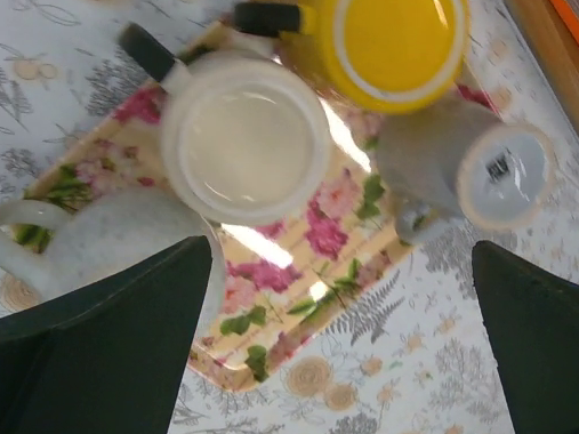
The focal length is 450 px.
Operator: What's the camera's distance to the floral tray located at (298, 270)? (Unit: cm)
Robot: Roughly 34.0 cm from the viewpoint.
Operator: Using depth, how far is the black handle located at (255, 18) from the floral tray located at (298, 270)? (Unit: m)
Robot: It's about 0.186 m.
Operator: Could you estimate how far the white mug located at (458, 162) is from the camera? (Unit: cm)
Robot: I'd say 24.2 cm.
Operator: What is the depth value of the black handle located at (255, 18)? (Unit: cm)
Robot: That's 22.4 cm.
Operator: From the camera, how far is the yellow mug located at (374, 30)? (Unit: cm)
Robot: Roughly 21.4 cm from the viewpoint.
